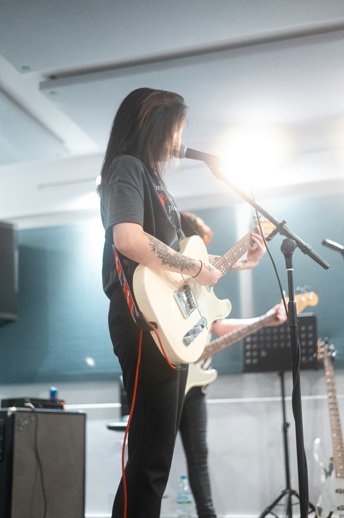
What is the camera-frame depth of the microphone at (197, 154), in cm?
167.3
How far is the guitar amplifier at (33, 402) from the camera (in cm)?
268.9
